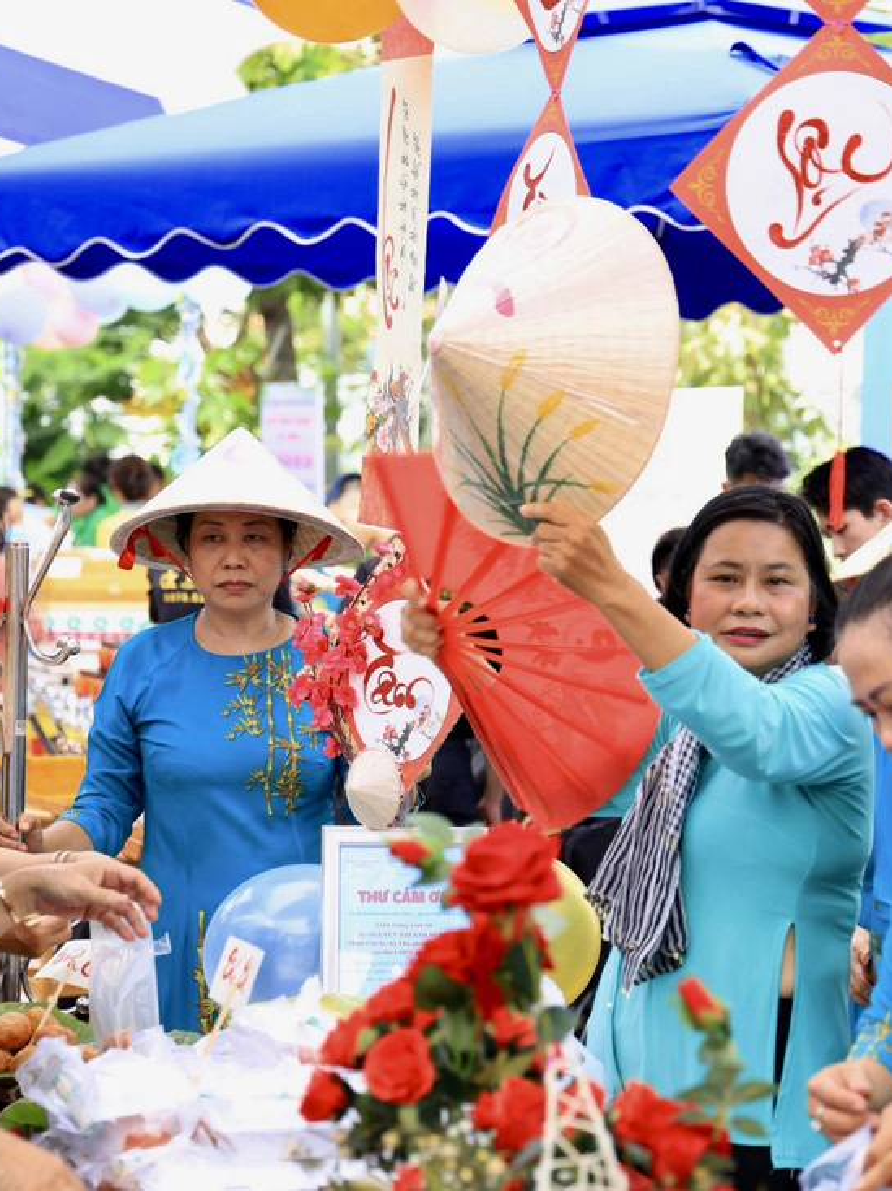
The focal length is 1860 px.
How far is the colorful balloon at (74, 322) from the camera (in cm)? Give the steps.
Opposite edges: (47, 323), (100, 323)
Real size ≈ 27.7 cm
Size in the image = 100 - 47 = 53 px
Distance from the camera = focal length · real size / size in the image = 1860 · 27.7 / 53 = 972.1 cm
